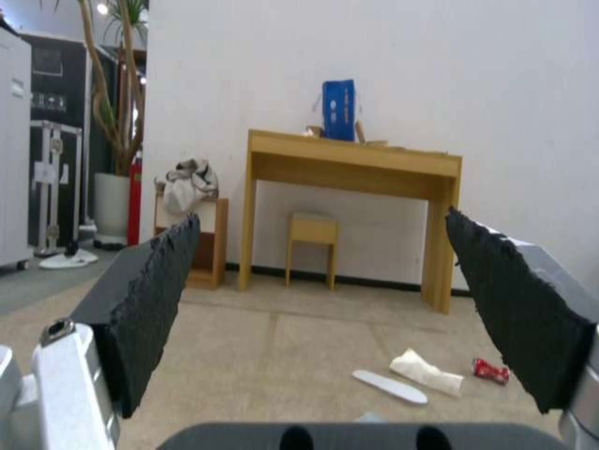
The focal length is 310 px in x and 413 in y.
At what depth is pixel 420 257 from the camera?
2.354 meters

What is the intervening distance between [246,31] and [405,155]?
137.0 cm

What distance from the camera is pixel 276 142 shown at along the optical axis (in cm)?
193.2

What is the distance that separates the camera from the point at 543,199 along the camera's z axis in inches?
91.09

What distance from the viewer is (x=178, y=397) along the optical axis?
925 mm

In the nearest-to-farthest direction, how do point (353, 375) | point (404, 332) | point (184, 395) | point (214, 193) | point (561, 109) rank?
1. point (184, 395)
2. point (353, 375)
3. point (404, 332)
4. point (214, 193)
5. point (561, 109)

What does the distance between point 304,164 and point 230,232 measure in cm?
70.8

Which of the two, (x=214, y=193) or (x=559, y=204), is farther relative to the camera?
(x=559, y=204)

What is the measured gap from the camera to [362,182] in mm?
2211

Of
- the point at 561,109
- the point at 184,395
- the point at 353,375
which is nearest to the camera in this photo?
the point at 184,395

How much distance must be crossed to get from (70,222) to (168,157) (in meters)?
0.798

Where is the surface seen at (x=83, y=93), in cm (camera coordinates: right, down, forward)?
(-184.9, -84.2, 258.7)

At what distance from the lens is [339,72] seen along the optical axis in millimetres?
2300

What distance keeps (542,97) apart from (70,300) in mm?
3226

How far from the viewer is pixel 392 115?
2.308 metres

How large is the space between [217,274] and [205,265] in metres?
0.179

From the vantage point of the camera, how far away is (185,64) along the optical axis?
7.599 feet

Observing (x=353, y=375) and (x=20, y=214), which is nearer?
(x=353, y=375)

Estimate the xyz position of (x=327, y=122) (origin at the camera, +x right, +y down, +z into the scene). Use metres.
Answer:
(0.181, -0.489, 1.947)

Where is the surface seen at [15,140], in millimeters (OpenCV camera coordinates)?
(-1629, -361, 1736)

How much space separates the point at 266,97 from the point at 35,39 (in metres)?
2.012

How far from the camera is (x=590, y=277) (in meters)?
2.323

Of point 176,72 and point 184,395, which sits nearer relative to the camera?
point 184,395
